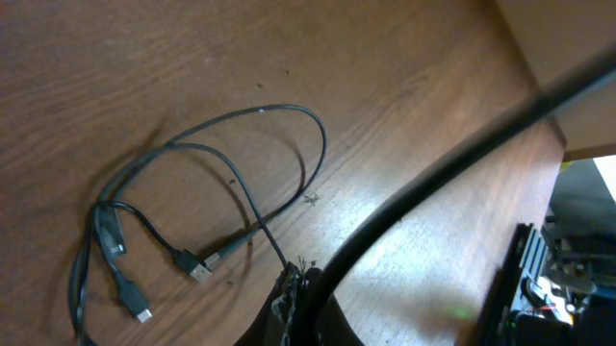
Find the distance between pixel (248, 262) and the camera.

It's about 279 mm away.

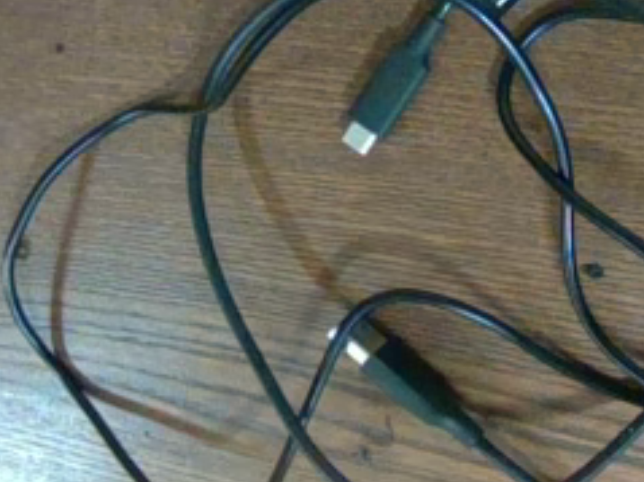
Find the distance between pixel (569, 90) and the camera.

It's about 215 mm away.

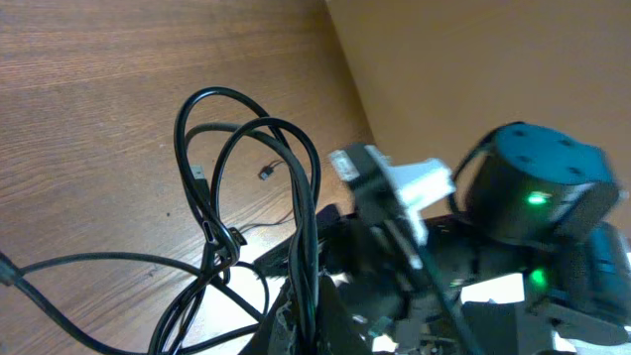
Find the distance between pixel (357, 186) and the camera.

It's about 176 mm away.

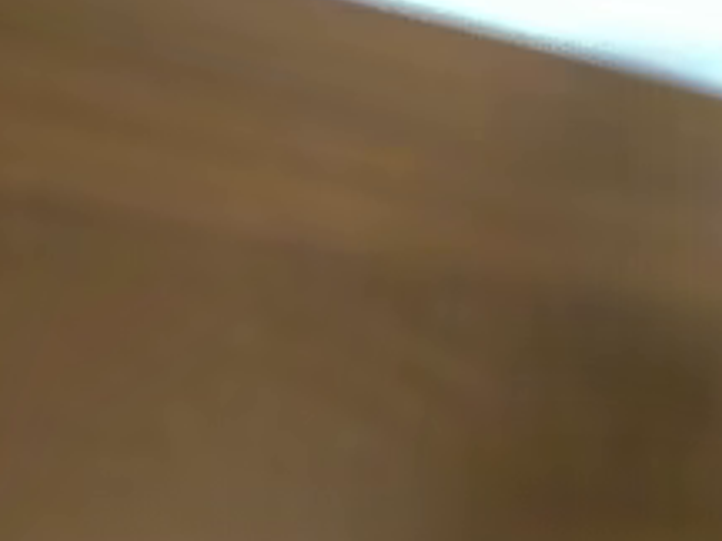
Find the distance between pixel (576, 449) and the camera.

It's about 577 mm away.

